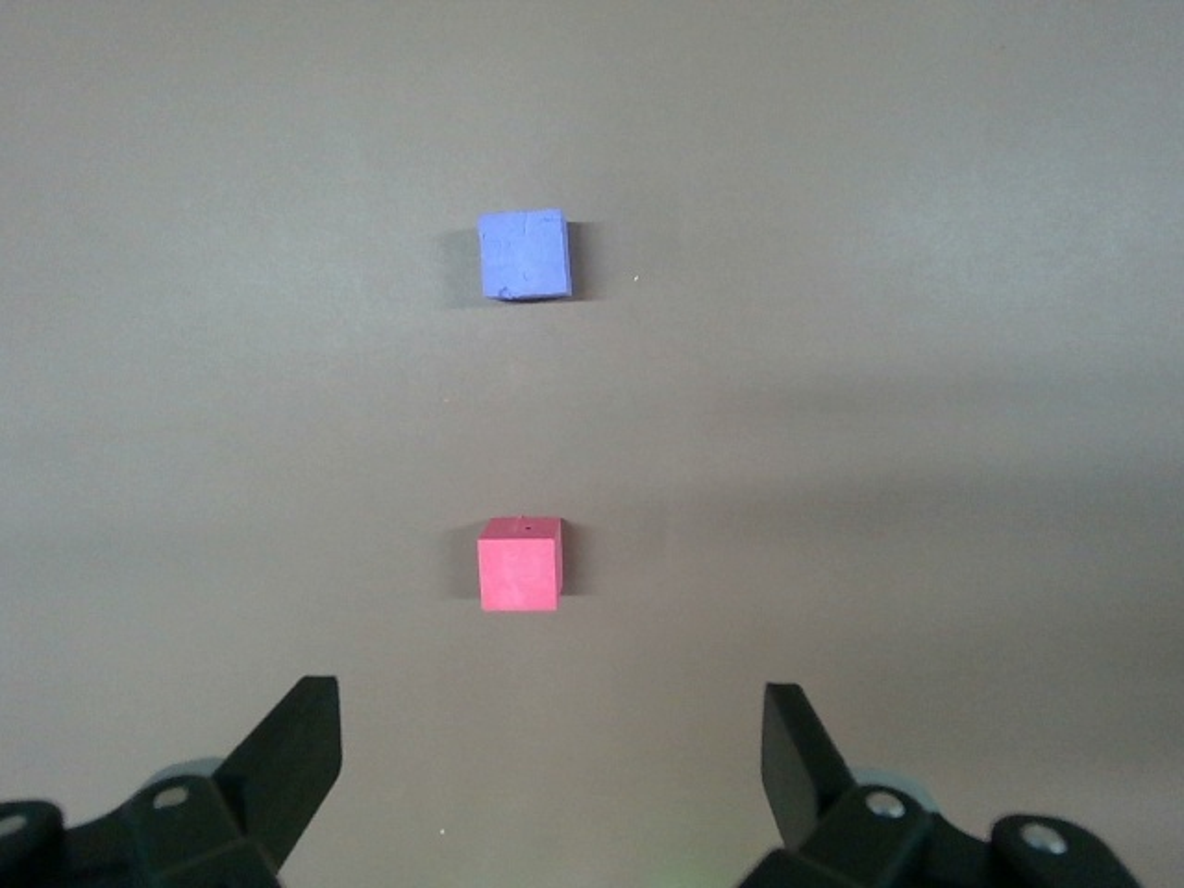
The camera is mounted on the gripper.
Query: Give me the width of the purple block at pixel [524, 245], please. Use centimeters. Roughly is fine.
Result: About 6 cm across.
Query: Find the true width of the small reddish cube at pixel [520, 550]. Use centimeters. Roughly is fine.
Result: Something like 6 cm.
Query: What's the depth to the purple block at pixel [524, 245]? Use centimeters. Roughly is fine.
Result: Estimated at 51 cm.
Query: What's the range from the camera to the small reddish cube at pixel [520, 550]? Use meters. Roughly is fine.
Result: Its depth is about 0.56 m.
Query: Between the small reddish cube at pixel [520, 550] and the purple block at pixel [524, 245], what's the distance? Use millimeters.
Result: Close to 228 mm.
